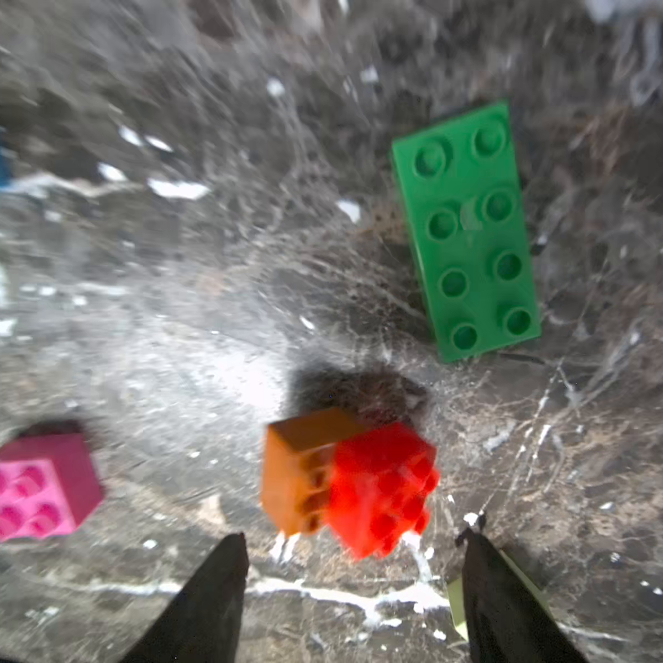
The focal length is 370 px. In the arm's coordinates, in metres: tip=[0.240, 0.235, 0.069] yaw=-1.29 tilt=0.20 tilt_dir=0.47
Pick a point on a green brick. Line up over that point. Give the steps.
Green brick: pixel (456, 167)
Spot straight below the gripper: (354, 505)
Offset right in the picture ≈ 0.027 m
Offset up in the picture ≈ 0.090 m
Picture right, in the arm's axes = (cos(yaw), sin(yaw)) = (cos(-1.29), sin(-1.29)) = (0.277, -0.961)
Picture up, in the arm's axes = (-sin(yaw), cos(yaw)) = (0.961, 0.277)
Move = offset right · picture right + offset up · picture up = 0.027 · (0.277, -0.961) + 0.090 · (0.961, 0.277) = (0.094, -0.001) m
New position = tip + move = (0.240, 0.235) + (0.094, -0.001) = (0.334, 0.234) m
Distance to move = √(0.094² + (-0.001)²) = 0.094 m
Lined up to begin with (within 0.02 m)? 0.094 ≥ 0.02, so no
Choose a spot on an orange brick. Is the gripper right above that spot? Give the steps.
Orange brick: pixel (301, 440)
Spot straight below the gripper: (354, 505)
Offset right in the picture ≈ -0.018 m
Offset up in the picture ≈ 0.013 m
Picture right, in the arm's axes = (cos(yaw), sin(yaw)) = (cos(-1.29), sin(-1.29)) = (0.277, -0.961)
Picture up, in the arm's axes = (-sin(yaw), cos(yaw)) = (0.961, 0.277)
Move = offset right · picture right + offset up · picture up = -0.018 · (0.277, -0.961) + 0.013 · (0.961, 0.277) = (0.008, 0.021) m
New position = tip + move = (0.240, 0.235) + (0.008, 0.021) = (0.248, 0.256) m
Distance to move = √(0.008² + 0.021²) = 0.022 m
Lined up (within 0.02 m)? 0.022 ≥ 0.02, so no
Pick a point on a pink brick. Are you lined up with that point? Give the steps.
Pink brick: pixel (36, 489)
Spot straight below the gripper: (354, 505)
Offset right in the picture ≈ -0.120 m
Offset up in the picture ≈ -0.013 m (as if seen from straight overhead; perspective puts the point's pixel above the landing spot)
Picture right, in the arm's axes = (cos(yaw), sin(yaw)) = (cos(-1.29), sin(-1.29)) = (0.277, -0.961)
Picture up, in the arm's axes = (-sin(yaw), cos(yaw)) = (0.961, 0.277)
Move = offset right · picture right + offset up · picture up = -0.120 · (0.277, -0.961) + (-0.013) · (0.961, 0.277) = (-0.046, 0.112) m
New position = tip + move = (0.240, 0.235) + (-0.046, 0.112) = (0.194, 0.347) m
Distance to move = √((-0.046)² + 0.112²) = 0.121 m
Lined up (within 0.02 m)? 0.121 ≥ 0.02, so no
